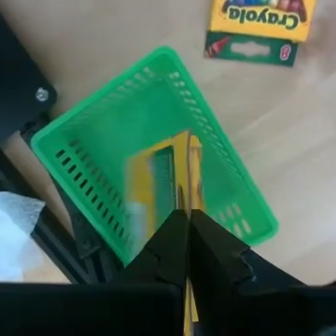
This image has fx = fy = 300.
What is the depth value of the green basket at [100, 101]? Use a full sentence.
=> The distance from the camera to the green basket at [100, 101] comes out to 7.8 in.
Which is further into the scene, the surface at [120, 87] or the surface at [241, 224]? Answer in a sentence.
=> In this photo, of the surface at [120, 87] and the surface at [241, 224], the more distant one is the surface at [241, 224].
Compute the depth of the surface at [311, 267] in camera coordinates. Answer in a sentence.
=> The estimated depth of the surface at [311, 267] from the camera is 11.9 in.
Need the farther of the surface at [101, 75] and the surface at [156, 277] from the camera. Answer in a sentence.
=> Ranking the surface at [101, 75] and the surface at [156, 277] by depth, the farther comes out as the surface at [101, 75].
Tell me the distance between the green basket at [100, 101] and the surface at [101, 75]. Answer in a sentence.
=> The distance of the green basket at [100, 101] from the surface at [101, 75] is about 2.0 in.
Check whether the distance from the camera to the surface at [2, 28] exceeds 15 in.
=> No
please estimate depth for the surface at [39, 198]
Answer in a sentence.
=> From where the picture was taken, the surface at [39, 198] is about 10.5 in away.
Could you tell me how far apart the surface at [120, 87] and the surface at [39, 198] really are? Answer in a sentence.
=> In the real scene, the surface at [120, 87] and the surface at [39, 198] are separated by 5.4 in, point to point.
